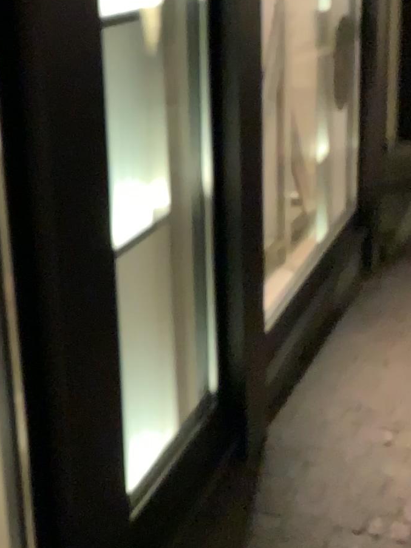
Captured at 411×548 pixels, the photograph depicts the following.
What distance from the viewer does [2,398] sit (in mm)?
1755

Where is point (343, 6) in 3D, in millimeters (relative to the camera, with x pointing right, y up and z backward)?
(618, 1196, -4392)

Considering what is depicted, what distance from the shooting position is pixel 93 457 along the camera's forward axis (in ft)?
6.00

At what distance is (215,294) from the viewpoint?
8.86 feet

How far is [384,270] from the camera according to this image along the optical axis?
473cm

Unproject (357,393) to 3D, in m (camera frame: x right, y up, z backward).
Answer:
(0.51, -0.40, -3.36)

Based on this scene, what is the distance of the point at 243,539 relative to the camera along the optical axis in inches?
98.0

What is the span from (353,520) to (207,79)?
1.19 m

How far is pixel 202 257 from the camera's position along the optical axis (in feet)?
8.73

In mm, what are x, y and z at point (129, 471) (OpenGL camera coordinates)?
(-192, -495, -2484)

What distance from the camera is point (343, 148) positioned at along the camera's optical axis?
4.61 m

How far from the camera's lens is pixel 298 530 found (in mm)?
2537

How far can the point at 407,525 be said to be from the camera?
2.57m
